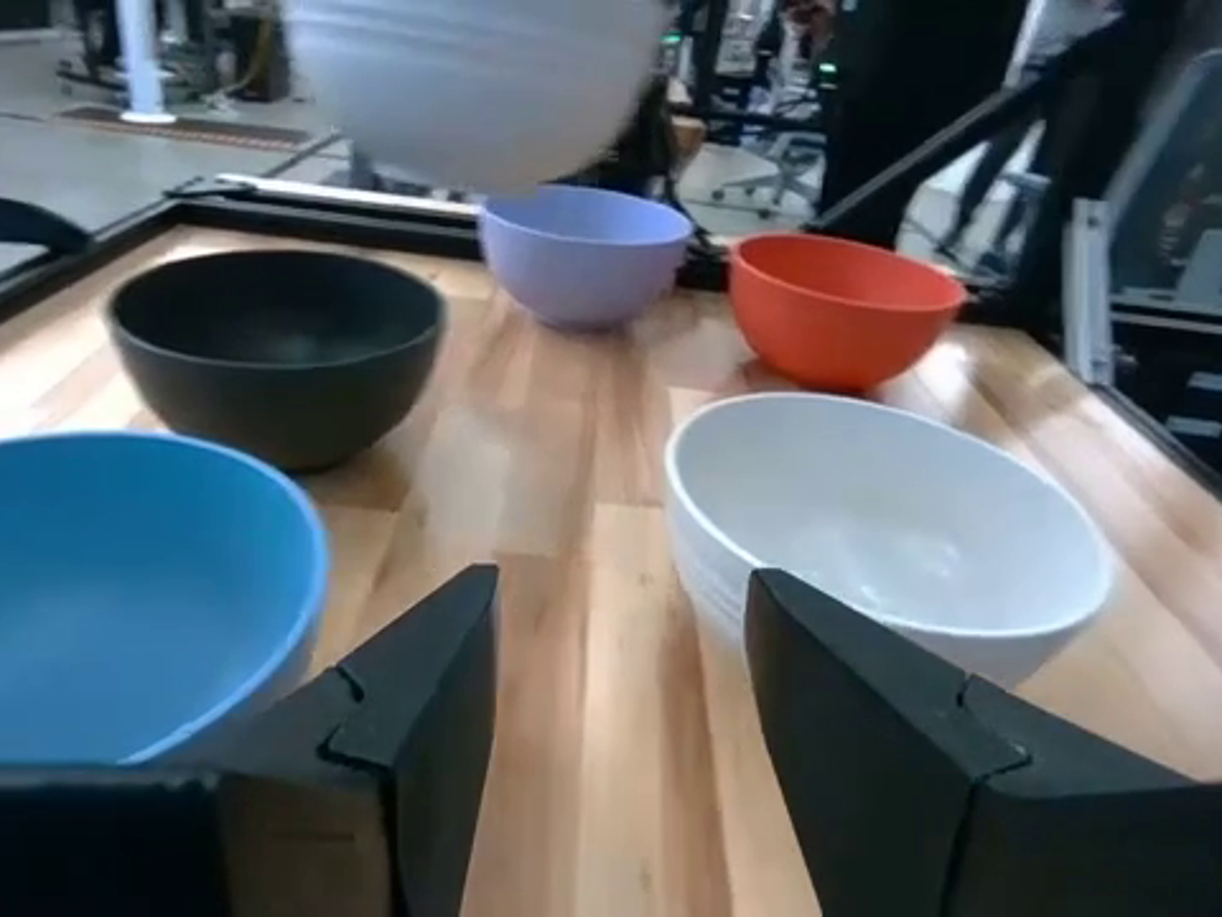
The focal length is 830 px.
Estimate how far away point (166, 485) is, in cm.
26.9
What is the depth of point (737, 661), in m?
0.308
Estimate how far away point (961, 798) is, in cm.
6.1
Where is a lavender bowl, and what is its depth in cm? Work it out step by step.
Location: (576, 271)
Edges: (481, 244), (675, 272)
Apparent size = sqrt((675 - 481)^2 + (272 - 244)^2) = 196 px
Physical size ≈ 13.0 cm
Depth = focal length * physical size / apparent size = 830 * 13.0 / 196 = 55.1 cm
